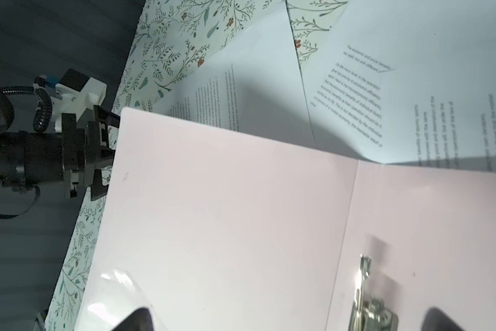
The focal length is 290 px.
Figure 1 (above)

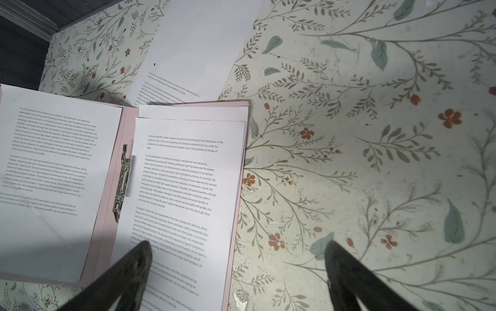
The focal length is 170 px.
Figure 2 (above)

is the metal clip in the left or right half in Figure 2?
left

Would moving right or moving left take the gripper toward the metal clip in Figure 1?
right

